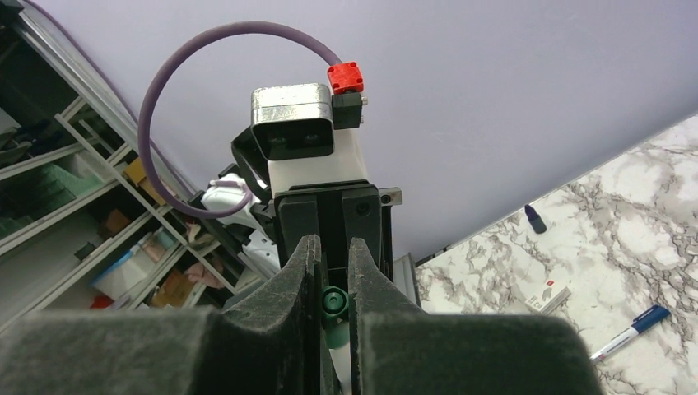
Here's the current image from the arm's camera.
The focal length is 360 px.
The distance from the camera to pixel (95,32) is 64.9 cm.
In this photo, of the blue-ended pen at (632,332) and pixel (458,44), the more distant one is pixel (458,44).
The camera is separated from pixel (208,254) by 255.4 cm.
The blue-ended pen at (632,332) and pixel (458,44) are 50.9 cm apart.
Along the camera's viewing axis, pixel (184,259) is 260.7 cm out.
